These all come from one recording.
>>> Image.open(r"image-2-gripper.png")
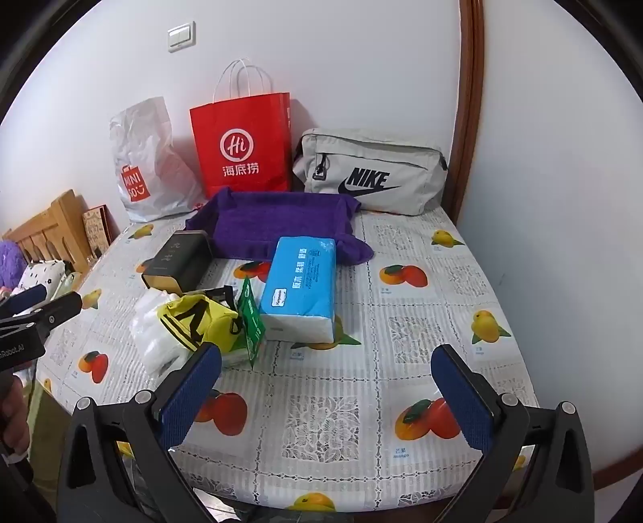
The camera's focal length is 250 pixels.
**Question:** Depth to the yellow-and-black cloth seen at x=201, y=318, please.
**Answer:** 0.270 m

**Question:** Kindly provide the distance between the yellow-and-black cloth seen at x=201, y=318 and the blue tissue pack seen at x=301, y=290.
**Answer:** 0.129 m

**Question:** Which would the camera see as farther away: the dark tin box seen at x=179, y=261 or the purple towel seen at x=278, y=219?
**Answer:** the purple towel

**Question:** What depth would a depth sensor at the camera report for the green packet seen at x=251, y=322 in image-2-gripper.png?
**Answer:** 0.273 m

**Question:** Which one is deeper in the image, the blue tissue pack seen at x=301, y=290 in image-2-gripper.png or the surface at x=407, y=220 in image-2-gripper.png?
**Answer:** the surface at x=407, y=220 in image-2-gripper.png

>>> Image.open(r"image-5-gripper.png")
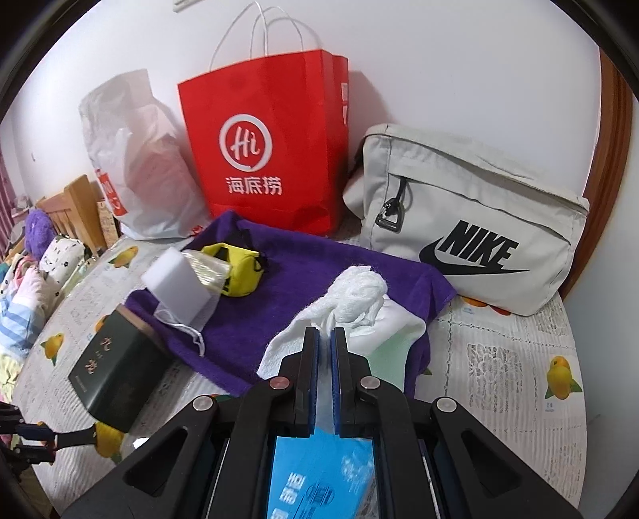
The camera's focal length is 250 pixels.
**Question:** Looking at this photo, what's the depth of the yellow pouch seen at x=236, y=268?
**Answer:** 0.283 m

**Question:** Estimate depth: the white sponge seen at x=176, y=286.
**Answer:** 0.214 m

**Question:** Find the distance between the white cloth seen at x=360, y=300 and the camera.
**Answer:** 0.119 m

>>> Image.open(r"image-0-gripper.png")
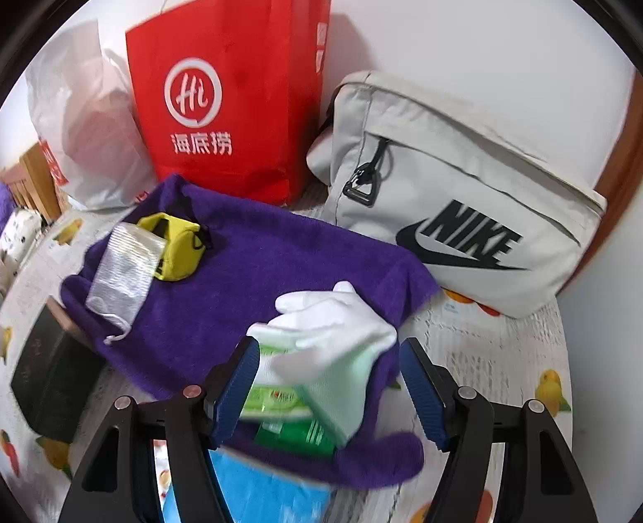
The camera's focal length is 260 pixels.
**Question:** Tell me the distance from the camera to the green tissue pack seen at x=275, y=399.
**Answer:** 0.144 m

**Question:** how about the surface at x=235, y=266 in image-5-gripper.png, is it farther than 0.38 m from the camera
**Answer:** no

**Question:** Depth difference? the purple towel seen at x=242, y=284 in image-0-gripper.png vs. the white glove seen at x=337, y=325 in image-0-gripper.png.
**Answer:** 0.075 m

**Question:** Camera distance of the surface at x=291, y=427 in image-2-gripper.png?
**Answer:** 0.226 m

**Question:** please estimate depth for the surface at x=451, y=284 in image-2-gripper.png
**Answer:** 0.388 m

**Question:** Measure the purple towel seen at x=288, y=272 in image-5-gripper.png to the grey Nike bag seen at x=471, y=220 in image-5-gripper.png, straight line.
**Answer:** 0.236 m

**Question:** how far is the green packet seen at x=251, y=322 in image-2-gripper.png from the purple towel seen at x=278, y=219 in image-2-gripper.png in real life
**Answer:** 0.309 m

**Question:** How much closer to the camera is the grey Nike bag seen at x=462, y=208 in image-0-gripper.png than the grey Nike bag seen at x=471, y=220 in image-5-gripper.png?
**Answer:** 0.038 m

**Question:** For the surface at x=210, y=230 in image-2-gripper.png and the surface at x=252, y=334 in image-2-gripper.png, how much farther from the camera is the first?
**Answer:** 0.239 m

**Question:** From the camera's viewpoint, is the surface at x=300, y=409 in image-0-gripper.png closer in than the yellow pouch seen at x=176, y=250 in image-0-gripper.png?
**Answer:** yes

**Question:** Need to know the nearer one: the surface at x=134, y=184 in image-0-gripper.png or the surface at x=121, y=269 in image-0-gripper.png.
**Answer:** the surface at x=121, y=269 in image-0-gripper.png

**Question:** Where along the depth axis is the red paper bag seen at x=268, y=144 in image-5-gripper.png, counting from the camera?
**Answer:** 0.281 m

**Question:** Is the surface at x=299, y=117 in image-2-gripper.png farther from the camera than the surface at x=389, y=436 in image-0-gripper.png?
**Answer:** yes

